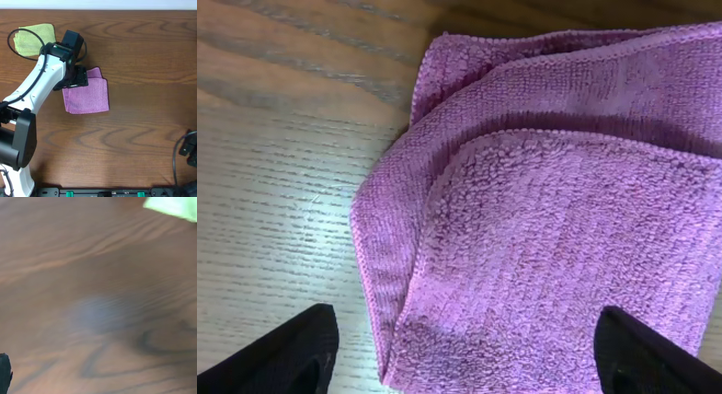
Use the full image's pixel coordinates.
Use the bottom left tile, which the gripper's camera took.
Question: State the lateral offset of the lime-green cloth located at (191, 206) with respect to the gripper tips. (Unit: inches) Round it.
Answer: Around 7 in right.

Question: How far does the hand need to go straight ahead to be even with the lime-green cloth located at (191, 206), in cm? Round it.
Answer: It's 38 cm.

